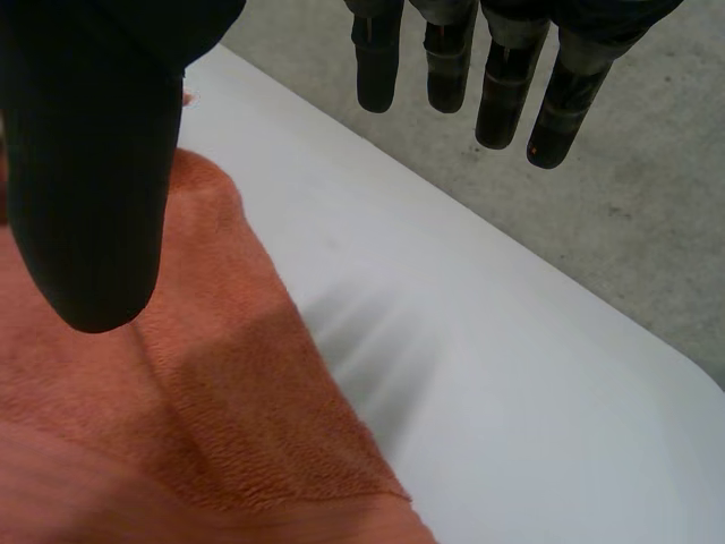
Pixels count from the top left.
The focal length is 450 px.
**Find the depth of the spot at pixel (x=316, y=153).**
The depth is 55.0 cm.

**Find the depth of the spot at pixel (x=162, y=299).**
The depth is 24.4 cm.

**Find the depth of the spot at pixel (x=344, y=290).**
The depth is 33.6 cm.

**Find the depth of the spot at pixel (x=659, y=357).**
The depth is 55.1 cm.

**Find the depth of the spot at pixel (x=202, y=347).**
The depth is 23.1 cm.

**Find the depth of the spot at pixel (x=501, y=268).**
The depth is 54.7 cm.

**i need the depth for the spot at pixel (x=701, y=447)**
I'd say 41.0 cm.

